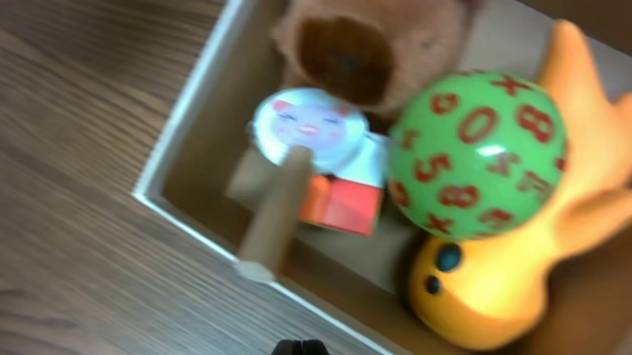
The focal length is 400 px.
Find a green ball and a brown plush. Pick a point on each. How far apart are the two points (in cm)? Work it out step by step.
Green ball: at (478, 135), depth ≈ 13.1 cm
Brown plush: at (369, 49), depth ≈ 13.7 cm
Difference in the image plane ≈ 4.7 cm
Depth difference = 13.7 - 13.1 = 0.6 cm
Distance = √(difference in the image plane² + depth difference²) = √(4.7² + 0.6²) = 4.7 cm
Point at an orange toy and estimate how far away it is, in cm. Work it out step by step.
Pixel: (484, 307)
Opposite edges: (475, 348), (625, 95)
Size in the image = √((625 - 475)² + (348 - 95)²) = 294 px
Real size ≈ 13.1 cm
Depth = focal length · real size / size in the image = 400 · 13.1 / 294 = 17.8 cm
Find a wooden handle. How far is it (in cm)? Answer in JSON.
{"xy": [271, 228], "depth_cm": 14.8}
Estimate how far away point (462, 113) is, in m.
0.134
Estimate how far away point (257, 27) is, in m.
0.162
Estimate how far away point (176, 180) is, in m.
0.172
